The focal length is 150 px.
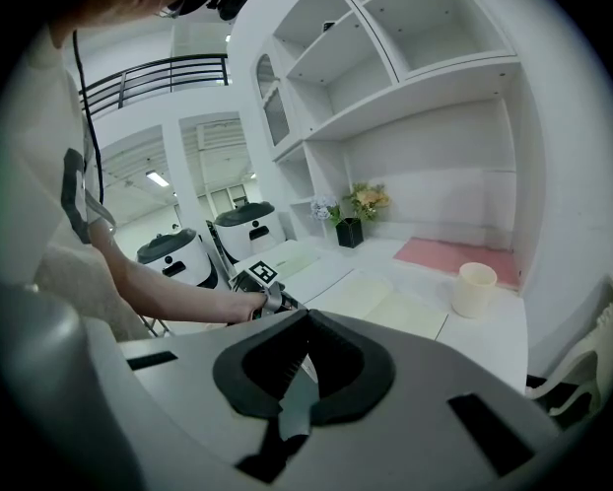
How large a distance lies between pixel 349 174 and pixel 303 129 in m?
0.31

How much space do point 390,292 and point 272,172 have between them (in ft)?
4.52

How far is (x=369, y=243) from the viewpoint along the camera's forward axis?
2.143ft

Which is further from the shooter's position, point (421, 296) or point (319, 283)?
point (319, 283)

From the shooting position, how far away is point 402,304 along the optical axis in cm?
30.1

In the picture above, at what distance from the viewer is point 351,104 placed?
0.49 m

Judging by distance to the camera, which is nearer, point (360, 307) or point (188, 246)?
point (360, 307)

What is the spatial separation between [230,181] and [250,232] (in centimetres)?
405.2

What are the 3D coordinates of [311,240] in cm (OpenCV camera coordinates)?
(3.2, -3.2, 87.1)

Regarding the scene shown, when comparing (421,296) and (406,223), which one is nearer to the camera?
(421,296)

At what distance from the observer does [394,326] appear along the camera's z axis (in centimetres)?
25.6

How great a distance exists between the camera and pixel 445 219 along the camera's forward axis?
42.1cm

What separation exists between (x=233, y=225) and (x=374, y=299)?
1.04m

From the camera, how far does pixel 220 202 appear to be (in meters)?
4.48

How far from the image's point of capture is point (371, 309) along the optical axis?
326 millimetres

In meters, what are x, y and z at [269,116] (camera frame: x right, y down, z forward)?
(-0.196, -0.664, 0.609)

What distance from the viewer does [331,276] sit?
50.6cm

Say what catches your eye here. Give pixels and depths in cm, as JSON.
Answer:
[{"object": "notebook", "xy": [382, 302], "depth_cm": 33.1}]
